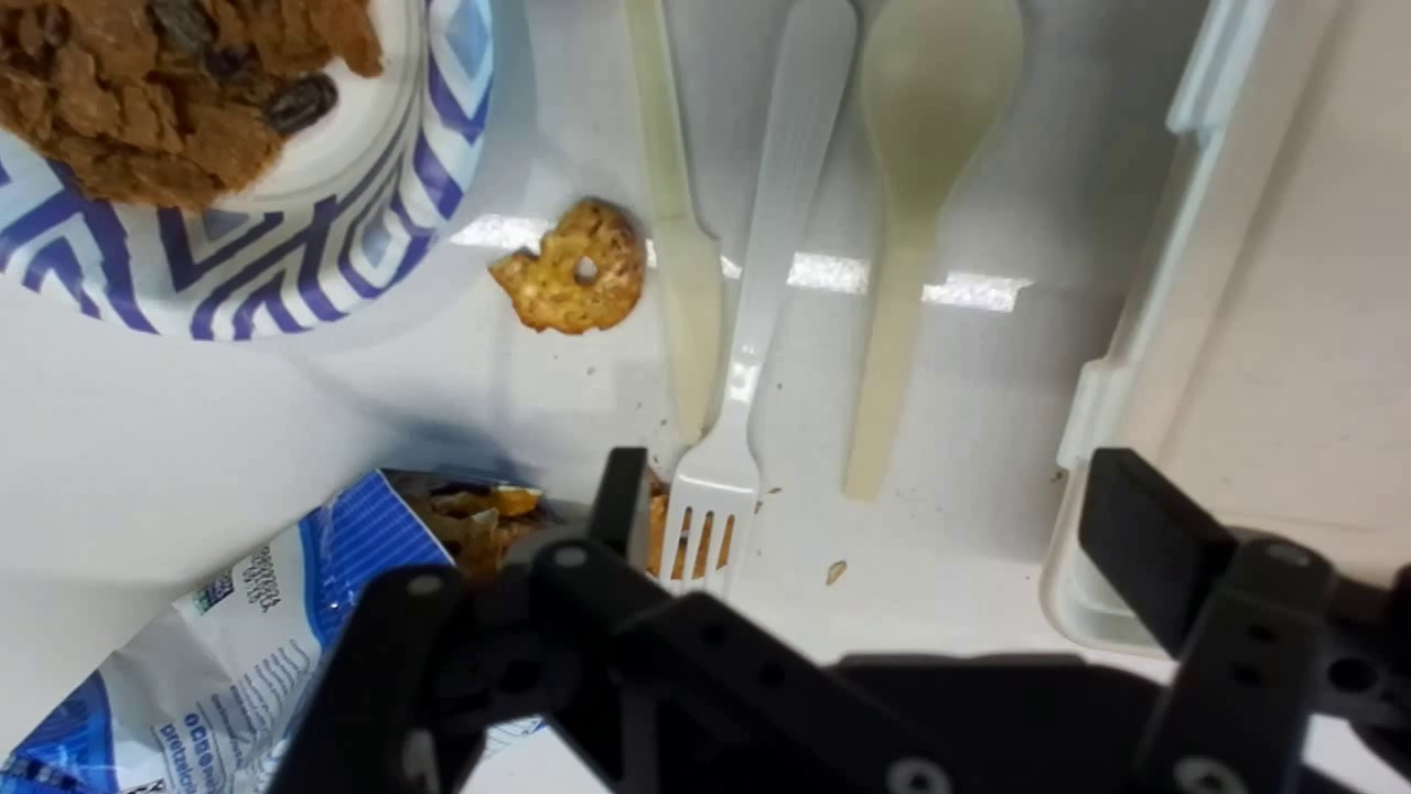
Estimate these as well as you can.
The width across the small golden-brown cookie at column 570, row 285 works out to 1.6 inches.
